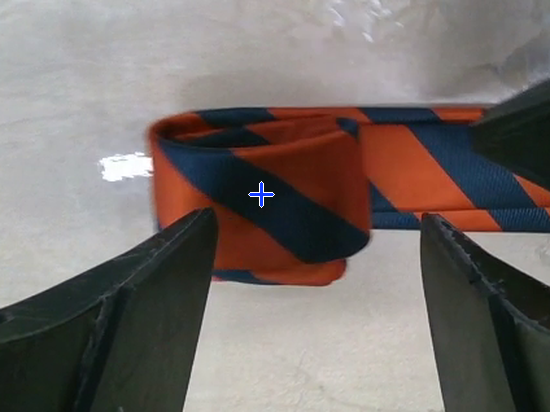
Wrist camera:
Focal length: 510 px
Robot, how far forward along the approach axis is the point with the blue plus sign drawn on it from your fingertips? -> 0.9 cm
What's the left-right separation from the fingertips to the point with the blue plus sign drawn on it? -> Left 1.7 cm
